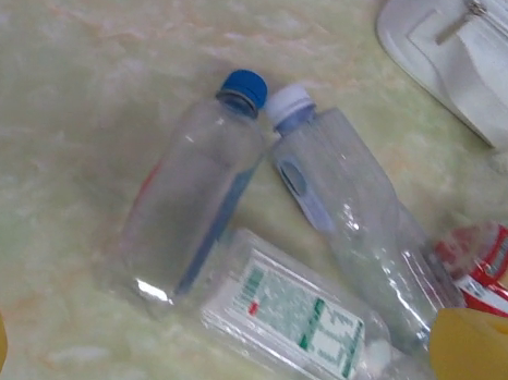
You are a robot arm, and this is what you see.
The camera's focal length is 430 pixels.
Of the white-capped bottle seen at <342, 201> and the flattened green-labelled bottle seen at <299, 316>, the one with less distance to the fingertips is the flattened green-labelled bottle.
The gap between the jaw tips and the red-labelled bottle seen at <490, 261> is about 23.4 cm.
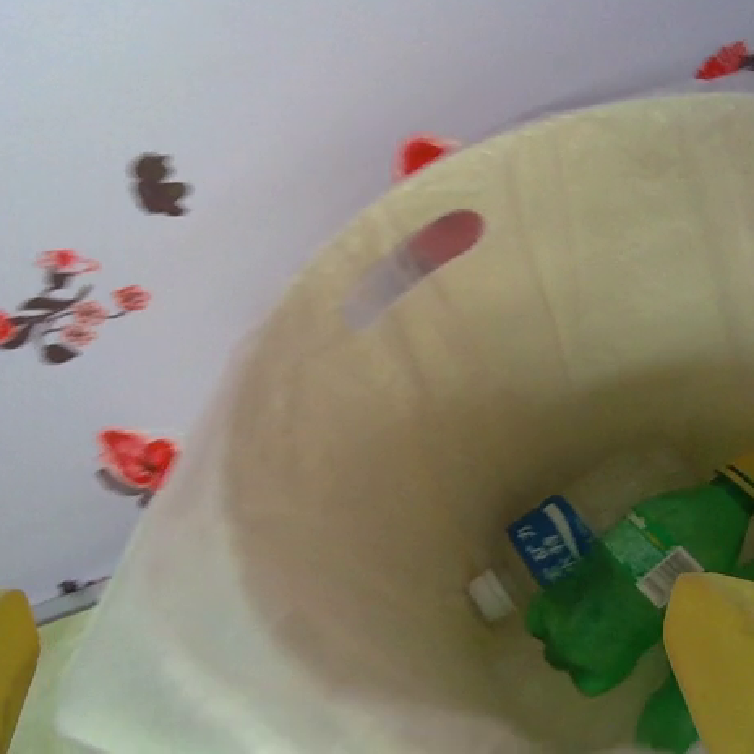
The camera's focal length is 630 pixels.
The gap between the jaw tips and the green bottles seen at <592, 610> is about 31.1 cm.
